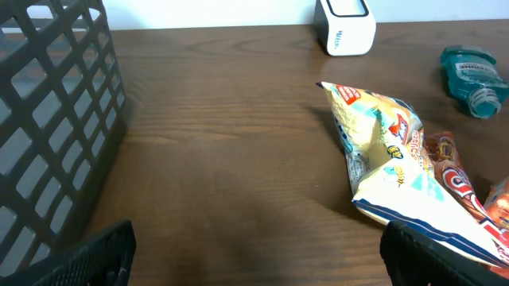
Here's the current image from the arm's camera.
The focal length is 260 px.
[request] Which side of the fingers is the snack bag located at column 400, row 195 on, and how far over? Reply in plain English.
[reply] Should be 103mm right.
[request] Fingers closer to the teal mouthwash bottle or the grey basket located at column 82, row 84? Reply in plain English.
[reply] Closest is the grey basket.
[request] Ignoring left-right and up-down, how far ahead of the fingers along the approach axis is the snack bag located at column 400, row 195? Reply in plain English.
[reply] About 77mm.
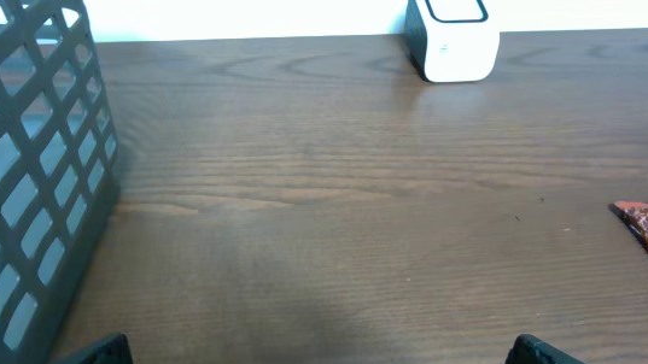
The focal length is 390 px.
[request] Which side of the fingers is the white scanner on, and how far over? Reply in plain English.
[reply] Should be 148mm right.
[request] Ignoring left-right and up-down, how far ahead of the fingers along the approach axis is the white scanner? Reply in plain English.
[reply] About 405mm.
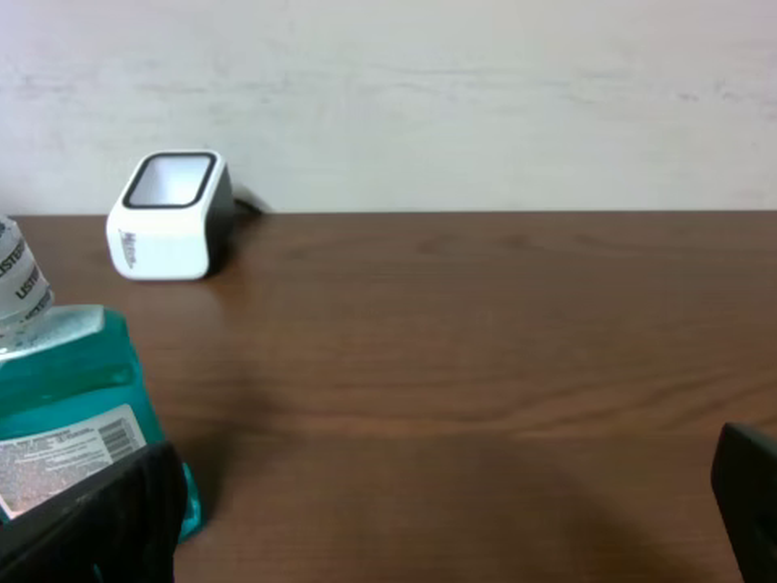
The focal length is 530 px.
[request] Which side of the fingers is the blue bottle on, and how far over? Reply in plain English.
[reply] Should be 152mm left.
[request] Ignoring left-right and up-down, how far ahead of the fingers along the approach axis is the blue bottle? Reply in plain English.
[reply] About 89mm.
